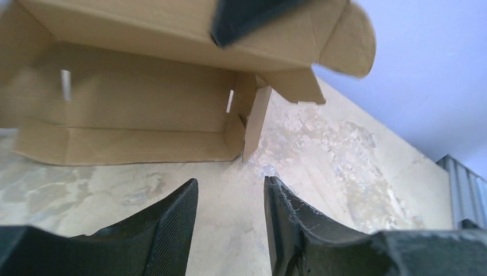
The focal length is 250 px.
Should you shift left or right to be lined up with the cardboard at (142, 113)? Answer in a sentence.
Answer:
Measured against the claw, the cardboard at (142, 113) lies left.
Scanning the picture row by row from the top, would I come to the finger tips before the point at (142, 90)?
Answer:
No.
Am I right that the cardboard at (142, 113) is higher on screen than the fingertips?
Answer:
Yes.
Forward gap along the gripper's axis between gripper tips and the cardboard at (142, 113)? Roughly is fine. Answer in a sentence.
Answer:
Projected onto the approach axis, the distance from the fingertips to the cardboard at (142, 113) comes to 5 inches.
